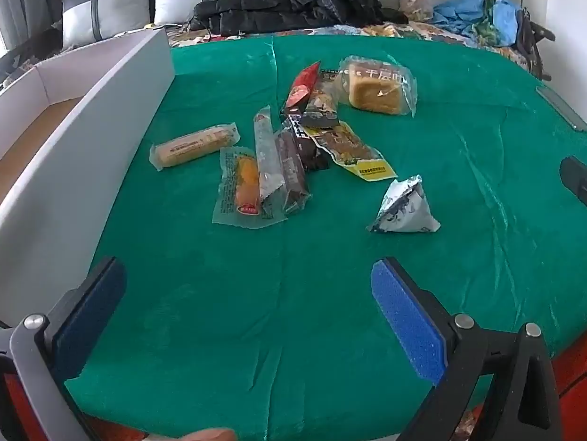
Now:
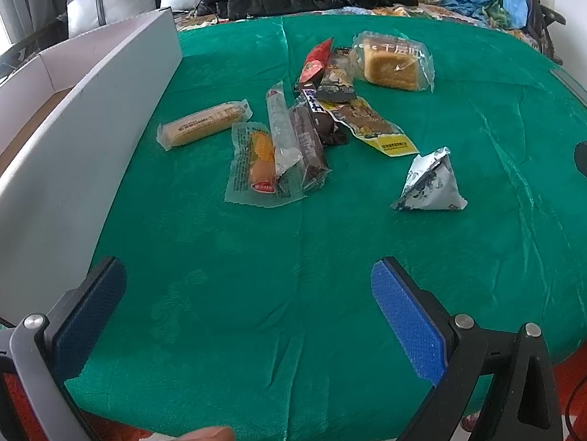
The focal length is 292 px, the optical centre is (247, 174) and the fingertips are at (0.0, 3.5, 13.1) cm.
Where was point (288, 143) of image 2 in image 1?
[272, 168]
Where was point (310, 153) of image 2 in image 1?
[292, 178]
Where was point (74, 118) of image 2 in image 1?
[75, 140]
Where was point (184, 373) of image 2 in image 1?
[173, 377]
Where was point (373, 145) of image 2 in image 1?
[352, 170]
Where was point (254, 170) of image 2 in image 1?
[239, 194]
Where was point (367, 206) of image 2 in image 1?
[344, 228]
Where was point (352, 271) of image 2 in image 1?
[328, 288]
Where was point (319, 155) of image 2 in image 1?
[301, 181]
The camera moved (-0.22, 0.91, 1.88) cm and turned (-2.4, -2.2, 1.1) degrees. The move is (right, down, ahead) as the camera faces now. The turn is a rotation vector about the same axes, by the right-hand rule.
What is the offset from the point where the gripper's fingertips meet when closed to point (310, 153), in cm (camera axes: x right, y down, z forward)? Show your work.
In image 1: (292, 178)
Lens distortion: too large to triangulate
Depth ≈ 23.2 cm
Right of the camera = (x - centre x) * depth / focal length = (310 - 247) * 23.2 / 292 = 5.0 cm
Down from the camera = (y - centre y) * depth / focal length = (153 - 174) * 23.2 / 292 = -1.7 cm
Offset = (right, down, depth) - fingertips = (5.0, -1.7, 23.2) - (0.0, 3.5, 13.1) = (5.0, -5.2, 10.1) cm
Between the fingers? no
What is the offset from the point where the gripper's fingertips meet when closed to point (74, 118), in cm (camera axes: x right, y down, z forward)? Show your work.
In image 1: (75, 140)
Lens distortion: too large to triangulate
Depth ≈ 19.9 cm
Right of the camera ≈ -13.8 cm
Down from the camera ≈ -4.5 cm
Offset = (right, down, depth) - fingertips = (-13.8, -4.5, 19.9) - (0.0, 3.5, 13.1) = (-13.8, -8.0, 6.8) cm
Between the fingers? no
